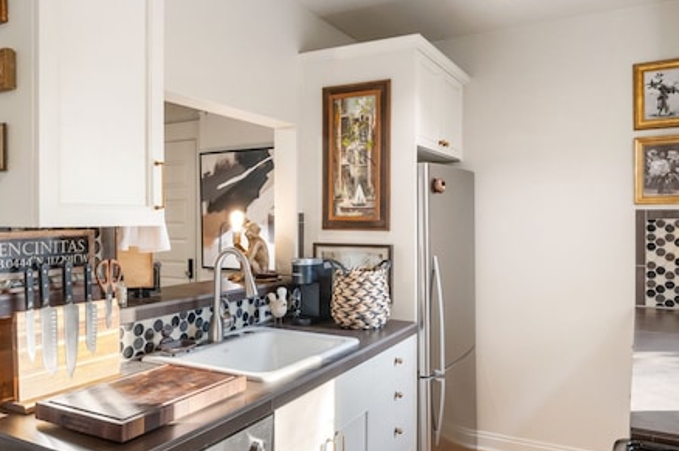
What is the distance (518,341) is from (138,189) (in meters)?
2.36

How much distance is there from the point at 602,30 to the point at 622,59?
0.64ft

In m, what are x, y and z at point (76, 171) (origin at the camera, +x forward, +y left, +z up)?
(1.41, 0.68, 0.14)

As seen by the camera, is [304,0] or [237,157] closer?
[304,0]

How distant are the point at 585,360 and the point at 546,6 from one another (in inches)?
75.3

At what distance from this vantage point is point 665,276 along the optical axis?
111 inches

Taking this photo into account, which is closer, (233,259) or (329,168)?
(329,168)

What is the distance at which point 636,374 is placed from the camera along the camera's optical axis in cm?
173

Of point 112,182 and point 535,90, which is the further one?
point 535,90

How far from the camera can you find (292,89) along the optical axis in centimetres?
281

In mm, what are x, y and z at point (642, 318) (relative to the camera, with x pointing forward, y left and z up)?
(2612, -1467, -450)

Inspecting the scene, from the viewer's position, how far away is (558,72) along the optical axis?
3.03 metres

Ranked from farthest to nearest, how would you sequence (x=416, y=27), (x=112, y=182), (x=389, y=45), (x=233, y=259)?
(x=233, y=259)
(x=416, y=27)
(x=389, y=45)
(x=112, y=182)

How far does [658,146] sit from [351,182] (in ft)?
5.25

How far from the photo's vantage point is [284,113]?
2.74 m

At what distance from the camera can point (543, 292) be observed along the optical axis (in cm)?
306

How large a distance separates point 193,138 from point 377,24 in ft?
6.38

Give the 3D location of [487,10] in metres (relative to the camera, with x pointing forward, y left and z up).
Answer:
(2.88, -0.79, 1.14)

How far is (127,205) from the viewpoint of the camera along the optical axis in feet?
5.09

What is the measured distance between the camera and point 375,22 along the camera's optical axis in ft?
10.1

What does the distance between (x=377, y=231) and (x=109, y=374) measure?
1.43m

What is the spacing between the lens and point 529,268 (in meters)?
3.10

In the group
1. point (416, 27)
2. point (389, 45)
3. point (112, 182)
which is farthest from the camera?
point (416, 27)
